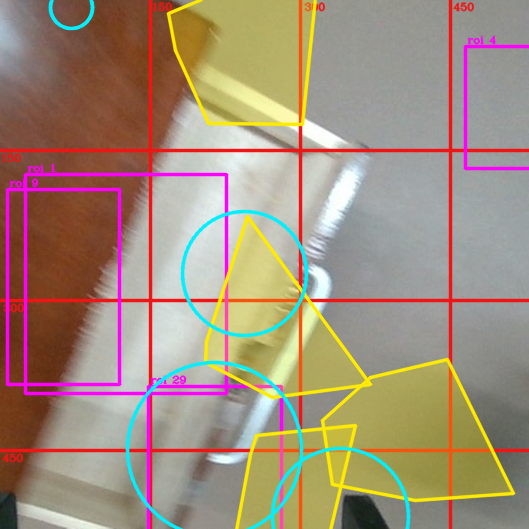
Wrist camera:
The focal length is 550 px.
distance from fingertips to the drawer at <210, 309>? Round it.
27 cm
